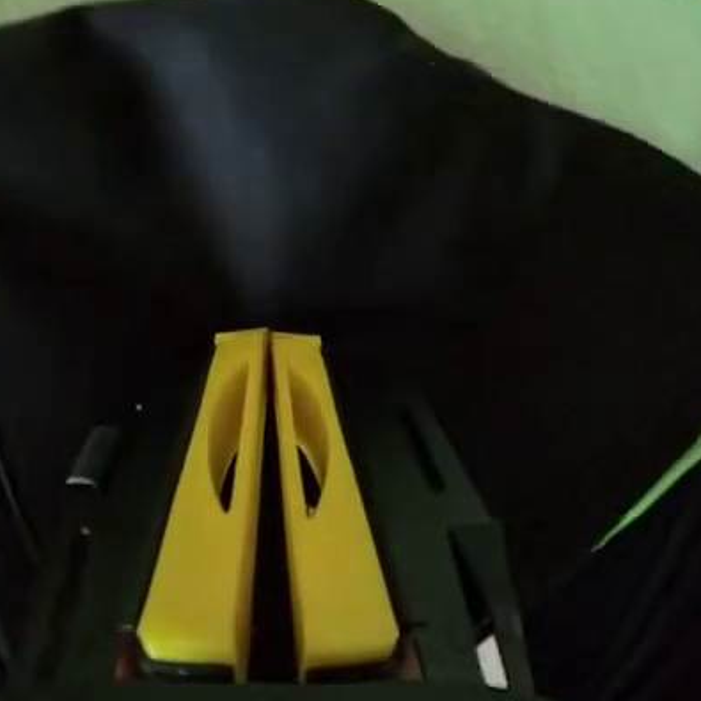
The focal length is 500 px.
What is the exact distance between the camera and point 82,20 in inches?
5.00

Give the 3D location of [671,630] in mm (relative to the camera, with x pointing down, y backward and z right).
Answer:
(203, -302, 249)

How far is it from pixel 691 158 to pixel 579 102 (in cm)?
19.9

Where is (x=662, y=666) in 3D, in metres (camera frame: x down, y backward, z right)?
(0.225, -0.290, 0.239)

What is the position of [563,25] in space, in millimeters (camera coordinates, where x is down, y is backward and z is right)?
(-216, -286, 150)

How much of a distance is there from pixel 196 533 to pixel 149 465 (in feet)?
0.058

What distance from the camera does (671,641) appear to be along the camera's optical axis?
0.979ft

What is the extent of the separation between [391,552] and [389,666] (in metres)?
0.018

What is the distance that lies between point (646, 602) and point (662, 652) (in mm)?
42

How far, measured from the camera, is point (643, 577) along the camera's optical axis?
32.0cm

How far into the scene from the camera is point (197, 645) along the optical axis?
0.193 feet

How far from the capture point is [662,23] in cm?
40.0

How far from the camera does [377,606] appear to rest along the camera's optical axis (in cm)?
6.7

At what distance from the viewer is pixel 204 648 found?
5.9cm

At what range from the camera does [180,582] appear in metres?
0.066

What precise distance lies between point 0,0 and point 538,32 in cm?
28.9

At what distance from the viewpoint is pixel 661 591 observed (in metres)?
0.315
